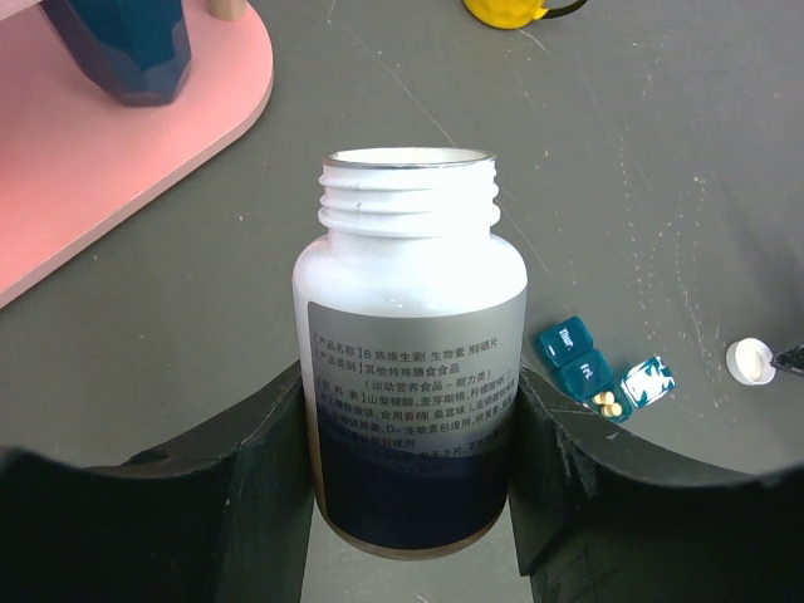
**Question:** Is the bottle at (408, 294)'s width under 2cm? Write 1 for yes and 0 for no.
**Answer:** 0

